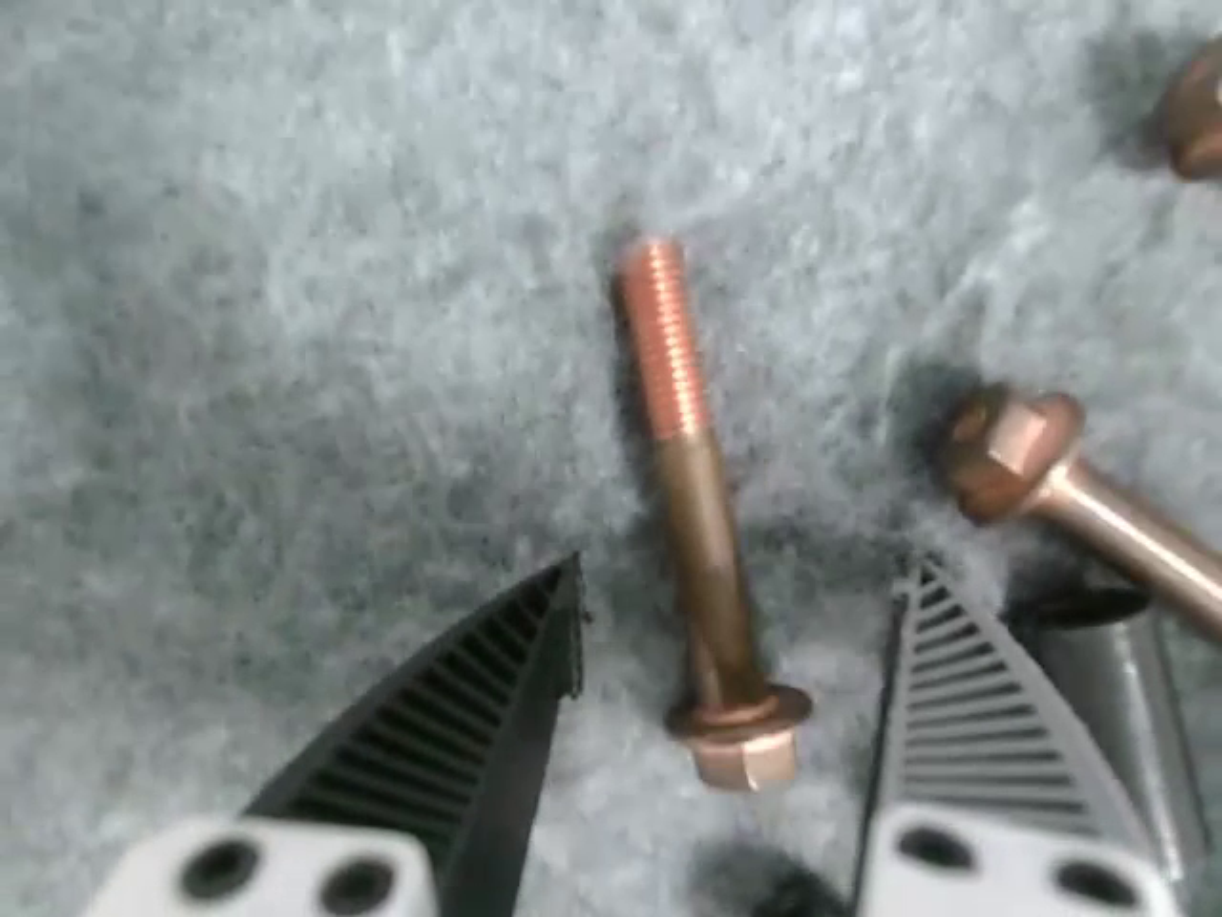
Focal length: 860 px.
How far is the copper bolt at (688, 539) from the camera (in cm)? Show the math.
True span ≈ 7.1 cm
Edges: (615, 281), (759, 786)
Span in pixels = √((759 − 615)² + (786 − 281)²) = 525 px
Depth = focal length × true span / span in pixels = 860 × 7.1 / 525 = 11.6 cm
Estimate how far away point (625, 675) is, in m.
0.125
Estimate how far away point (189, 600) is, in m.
0.127
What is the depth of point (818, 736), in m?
0.125
